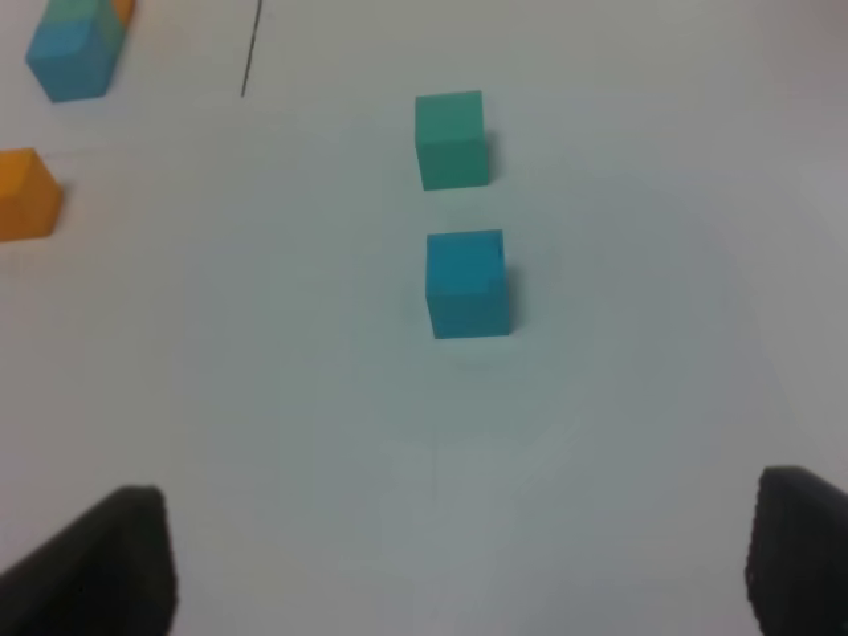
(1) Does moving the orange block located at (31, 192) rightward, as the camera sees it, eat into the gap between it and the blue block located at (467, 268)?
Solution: Yes
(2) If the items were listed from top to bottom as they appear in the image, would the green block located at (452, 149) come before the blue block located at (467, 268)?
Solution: Yes
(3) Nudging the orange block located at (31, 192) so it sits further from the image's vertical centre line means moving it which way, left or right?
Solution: Left
